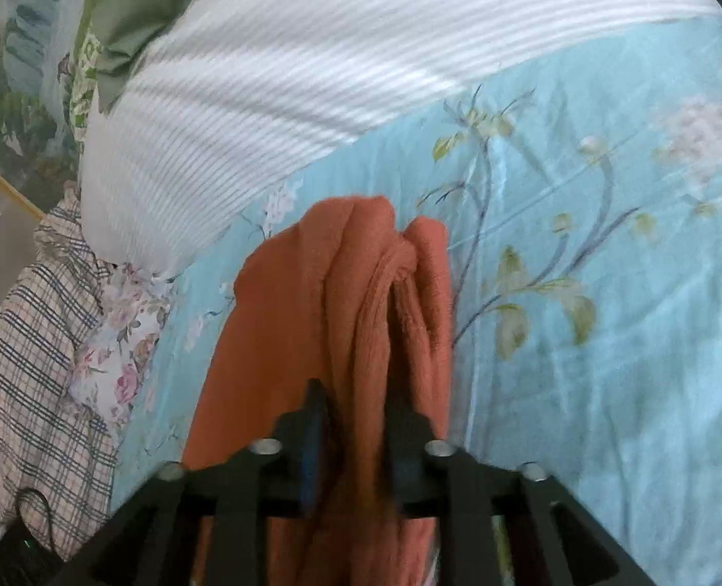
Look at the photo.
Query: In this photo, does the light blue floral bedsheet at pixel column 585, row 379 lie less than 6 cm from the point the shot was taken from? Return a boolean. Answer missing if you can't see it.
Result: false
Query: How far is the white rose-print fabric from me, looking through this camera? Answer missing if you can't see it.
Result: 58.2 cm
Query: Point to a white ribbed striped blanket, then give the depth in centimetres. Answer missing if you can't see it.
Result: column 302, row 69, 24.8 cm
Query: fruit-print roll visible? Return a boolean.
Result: false
